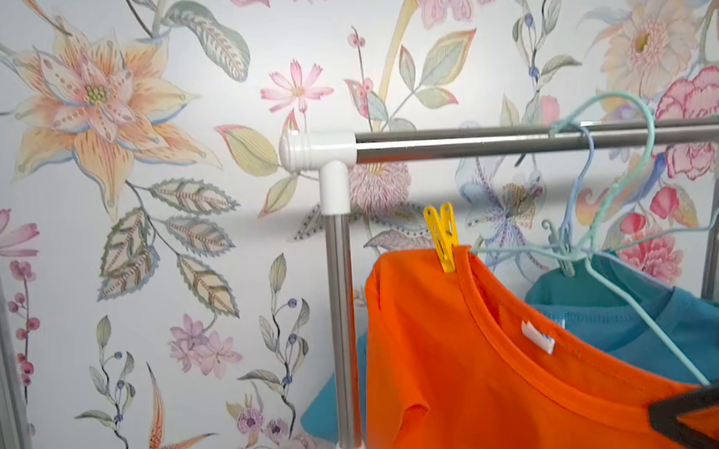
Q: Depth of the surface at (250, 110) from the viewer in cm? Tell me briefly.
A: Roughly 58.6 cm from the viewpoint.
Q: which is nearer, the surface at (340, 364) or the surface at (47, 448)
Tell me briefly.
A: It looks like the surface at (340, 364) is nearer.
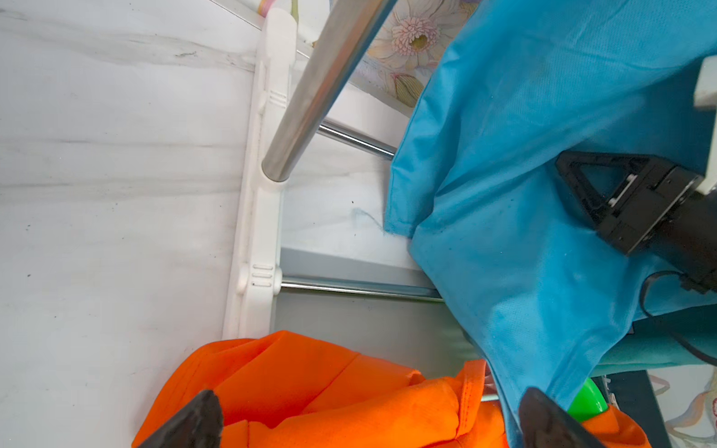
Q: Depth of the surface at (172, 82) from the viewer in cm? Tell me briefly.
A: Roughly 28.6 cm from the viewpoint.
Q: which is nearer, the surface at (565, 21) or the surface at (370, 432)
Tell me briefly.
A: It looks like the surface at (370, 432) is nearer.
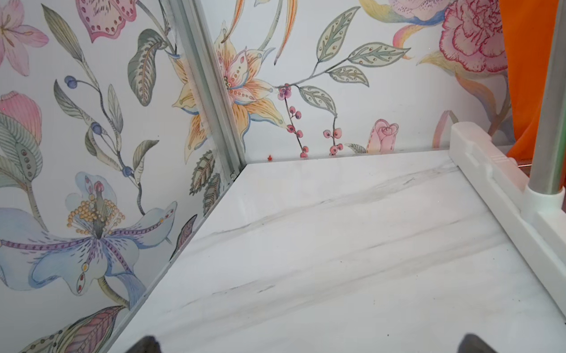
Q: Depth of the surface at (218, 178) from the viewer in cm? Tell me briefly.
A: Roughly 57.3 cm from the viewpoint.
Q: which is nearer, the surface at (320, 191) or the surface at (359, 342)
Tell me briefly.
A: It looks like the surface at (359, 342) is nearer.
